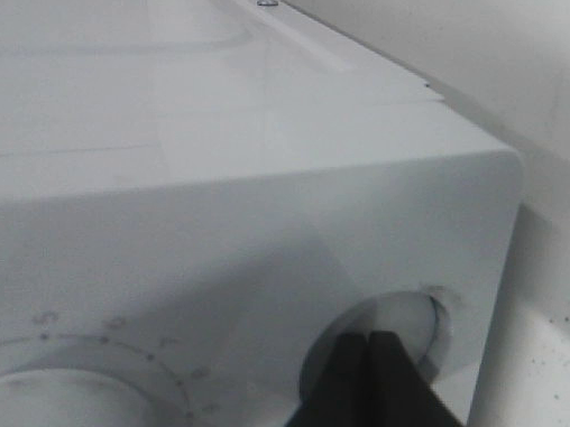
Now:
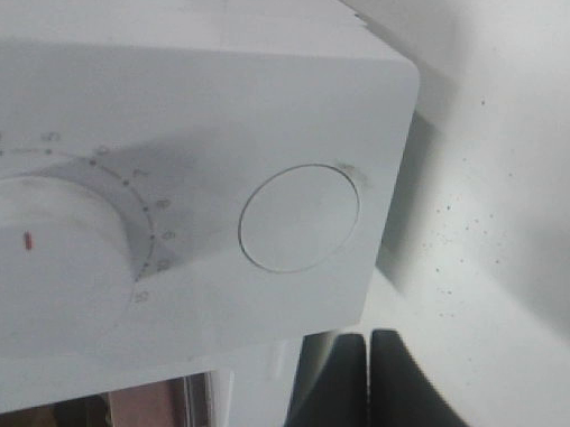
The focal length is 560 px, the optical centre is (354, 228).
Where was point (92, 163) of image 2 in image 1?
[104, 340]
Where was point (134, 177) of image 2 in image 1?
[160, 348]
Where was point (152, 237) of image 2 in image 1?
[189, 414]
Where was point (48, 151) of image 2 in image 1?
[44, 337]
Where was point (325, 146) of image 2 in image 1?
[405, 268]
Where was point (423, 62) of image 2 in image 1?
[512, 135]
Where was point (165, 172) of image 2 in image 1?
[201, 334]
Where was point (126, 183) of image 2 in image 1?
[150, 357]
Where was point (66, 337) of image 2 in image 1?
out of view
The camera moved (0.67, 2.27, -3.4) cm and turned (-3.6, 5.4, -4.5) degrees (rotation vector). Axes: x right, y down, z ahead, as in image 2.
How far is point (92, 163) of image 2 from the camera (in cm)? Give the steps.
Same point in image 1: (104, 340)
Lens distortion: small
With the camera's turn undone = (104, 340) rotated by (3.6, -5.4, 4.5) degrees = (33, 286)
Shift in y = 286 - 163 = 123 px
Pixels from centre = 286 - 228 = 58 px
Depth = (focal length * move down - pixels from centre * move ahead) / shift = (560 * 2.27 - 58 * (-3.4)) / 123 = (1271.2 - (-197.2)) / 123 = 1468.4 / 123 = 11.9 cm
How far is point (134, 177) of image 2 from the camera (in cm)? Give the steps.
Same point in image 1: (160, 348)
Lens distortion: small
With the camera's turn undone = (160, 348) rotated by (3.6, -5.4, 4.5) degrees = (93, 298)
Shift in y = 298 - 177 = 121 px
Pixels from centre = 298 - 228 = 70 px
Depth = (focal length * move down - pixels from centre * move ahead) / shift = (560 * 2.27 - 70 * (-3.4)) / 121 = (1271.2 - (-238)) / 121 = 1509.2 / 121 = 12.5 cm
